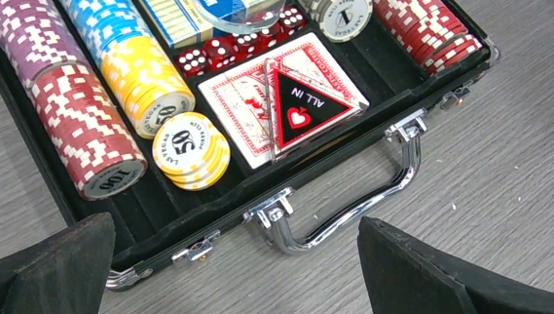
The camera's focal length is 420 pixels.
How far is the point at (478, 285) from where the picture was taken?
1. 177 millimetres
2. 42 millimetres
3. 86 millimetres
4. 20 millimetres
3

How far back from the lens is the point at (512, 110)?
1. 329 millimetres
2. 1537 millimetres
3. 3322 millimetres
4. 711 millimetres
1

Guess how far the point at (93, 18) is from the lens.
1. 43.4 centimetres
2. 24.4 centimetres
2

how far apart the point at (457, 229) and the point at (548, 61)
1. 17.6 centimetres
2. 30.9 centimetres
1

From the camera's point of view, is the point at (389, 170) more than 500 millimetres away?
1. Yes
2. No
2

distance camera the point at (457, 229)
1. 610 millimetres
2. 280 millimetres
2

